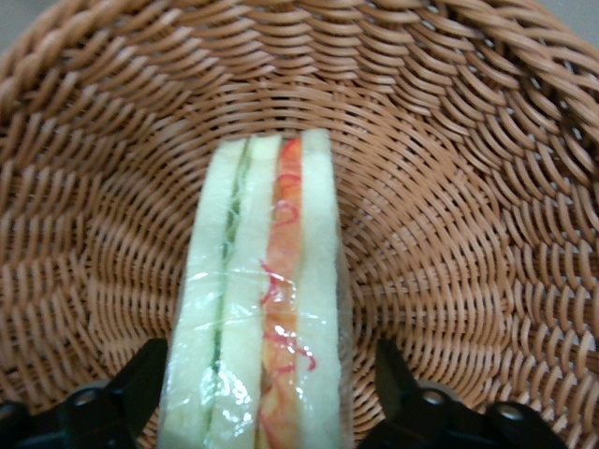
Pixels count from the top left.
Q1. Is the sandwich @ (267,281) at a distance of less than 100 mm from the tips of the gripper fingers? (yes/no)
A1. yes

